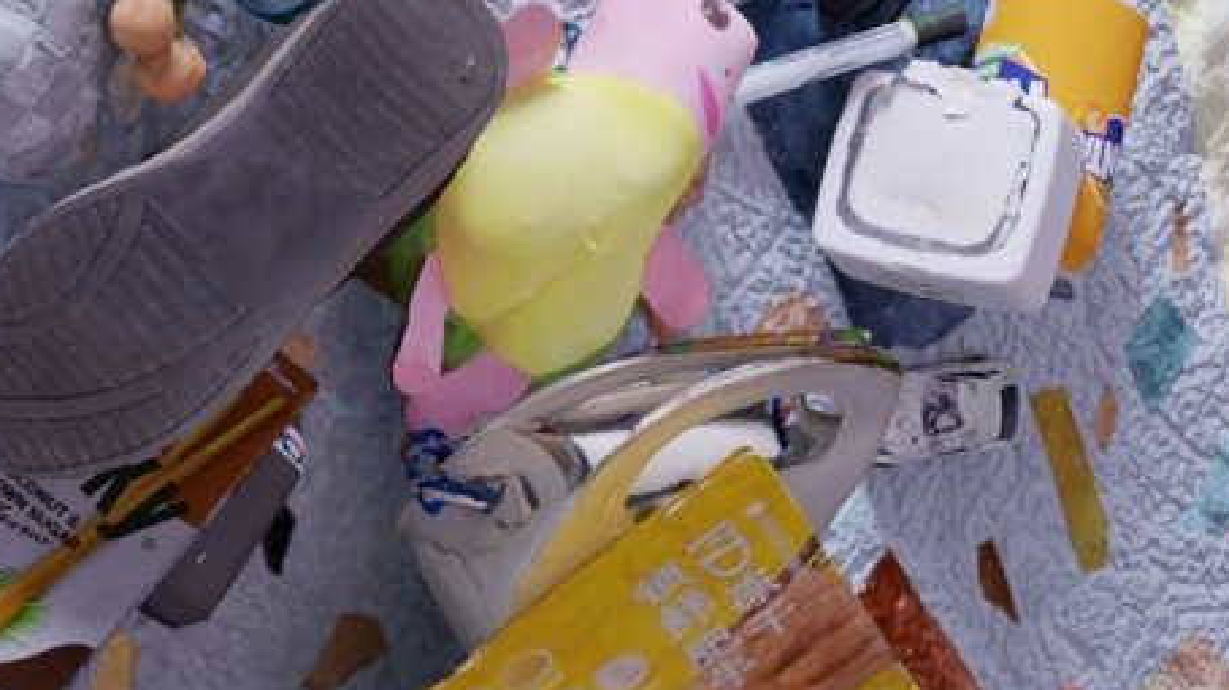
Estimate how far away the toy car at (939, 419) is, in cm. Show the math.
Edges: (883, 437), (1020, 416)
Actual size ≈ 6.7 cm
Size in pixels = sqrt((1020 - 883)^2 + (437 - 416)^2) = 139 px
Focal length ≈ 2480 px
Depth = focal length * actual size / size in pixels = 2480 * 6.7 / 139 = 119.5 cm
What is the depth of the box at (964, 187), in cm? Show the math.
Edges: (827, 156), (1074, 212)
Actual size ≈ 11.6 cm
Size in pixels = sqrt((1074 - 827)^2 + (212 - 156)^2) = 253 px
Depth = focal length * actual size / size in pixels = 2480 * 11.6 / 253 = 113.7 cm
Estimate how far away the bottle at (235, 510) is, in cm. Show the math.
Edges: (301, 433), (156, 622)
Actual size ≈ 9.3 cm
Size in pixels = sqrt((301 - 156)^2 + (622 - 433)^2) = 238 px
Depth = focal length * actual size / size in pixels = 2480 * 9.3 / 238 = 96.9 cm
